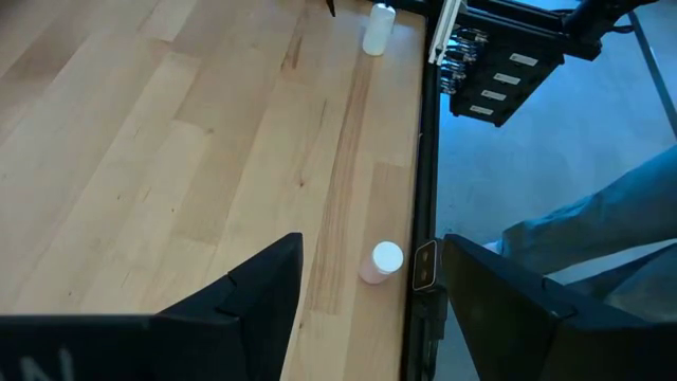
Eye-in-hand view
how far the white-capped bottle seen at <382, 262> from point <403, 279>

Just about 3.0 in.

Please report the distance between the lens and the white-capped bottle seen at <382, 262>.

Around 11.3 in.

Is point <44, 166> less than 6.8 in away from where the picture was taken? Write 1 for yes and 0 for no.

0

Tell me the distance from the viewpoint to point <624, 51>.

I'd say 80.8 in.

